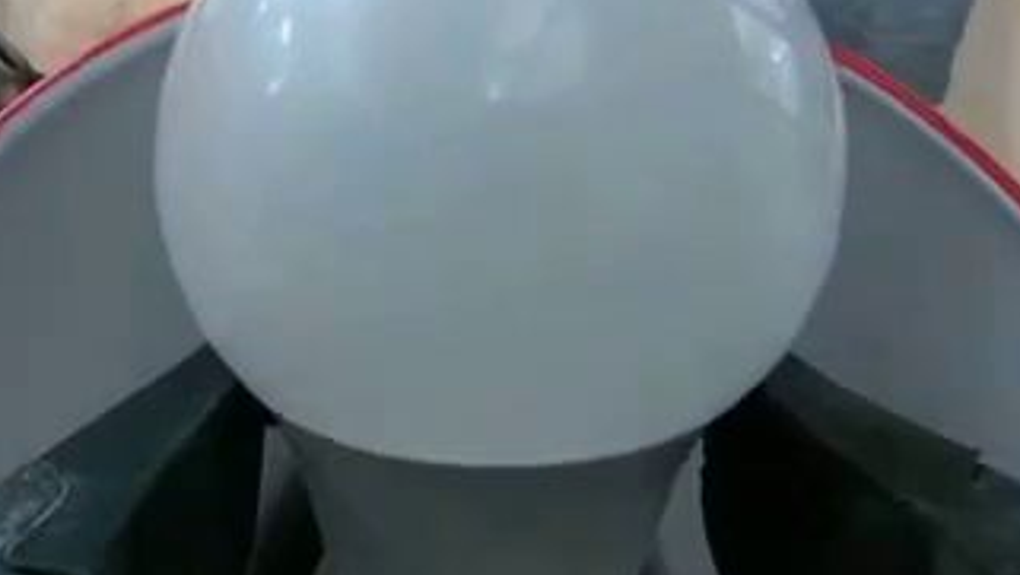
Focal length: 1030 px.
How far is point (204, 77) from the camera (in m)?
0.07
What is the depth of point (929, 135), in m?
0.12
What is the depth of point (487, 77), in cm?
6.7
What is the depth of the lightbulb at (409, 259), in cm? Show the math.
Physical span ≈ 4.4 cm
Endpoints: (157, 136), (719, 412)
Span in the image = √((719 − 157)² + (412 − 136)²) = 626 px
Depth = focal length × physical span / span in the image = 1030 × 4.4 / 626 = 7.2 cm
